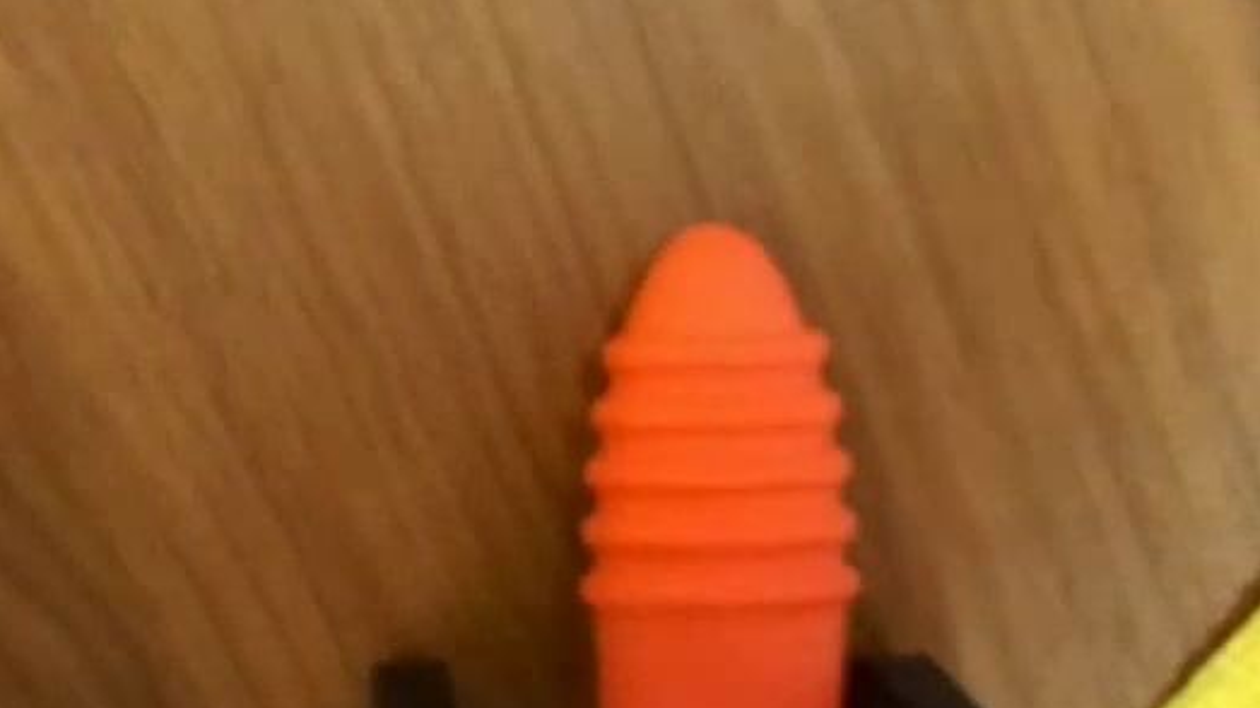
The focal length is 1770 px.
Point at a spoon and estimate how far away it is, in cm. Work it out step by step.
Pixel: (721, 673)
Endpoints: (595, 686), (845, 668)
Size in the image = sqrt((845 - 595)^2 + (686 - 668)^2) = 251 px
Real size ≈ 2.2 cm
Depth = focal length * real size / size in the image = 1770 * 2.2 / 251 = 15.5 cm
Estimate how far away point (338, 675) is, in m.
0.172
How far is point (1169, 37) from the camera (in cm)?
15.7
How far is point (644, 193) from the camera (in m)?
0.161
